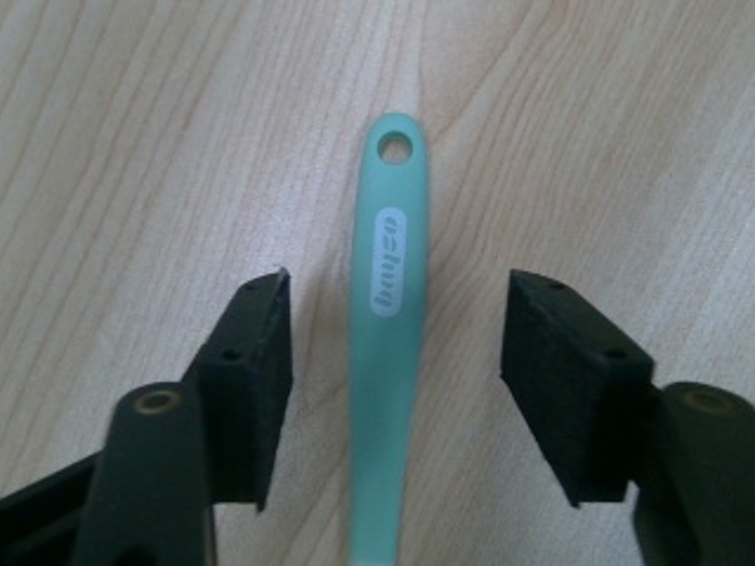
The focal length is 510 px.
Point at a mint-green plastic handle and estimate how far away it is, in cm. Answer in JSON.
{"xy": [390, 211], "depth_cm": 11.7}
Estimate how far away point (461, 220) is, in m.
0.123
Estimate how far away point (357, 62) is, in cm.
12.4
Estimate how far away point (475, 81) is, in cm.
12.3
